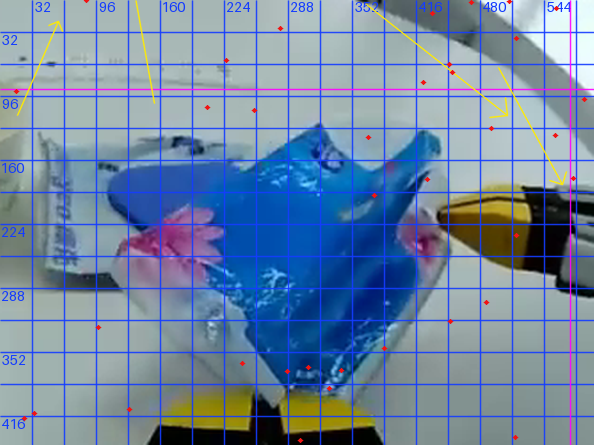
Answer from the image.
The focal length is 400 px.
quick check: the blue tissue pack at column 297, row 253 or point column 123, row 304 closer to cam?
The blue tissue pack at column 297, row 253.
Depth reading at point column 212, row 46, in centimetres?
44 centimeters.
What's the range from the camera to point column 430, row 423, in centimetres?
24 centimeters.
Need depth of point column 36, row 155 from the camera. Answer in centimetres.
26 centimeters.
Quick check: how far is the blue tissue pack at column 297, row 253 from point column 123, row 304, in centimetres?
14 centimeters.
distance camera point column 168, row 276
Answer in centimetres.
11 centimeters.
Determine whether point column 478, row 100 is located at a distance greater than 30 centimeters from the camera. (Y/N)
Y.
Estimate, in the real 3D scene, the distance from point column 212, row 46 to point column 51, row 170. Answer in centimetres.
27 centimeters.
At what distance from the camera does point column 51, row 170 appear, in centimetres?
24 centimeters.
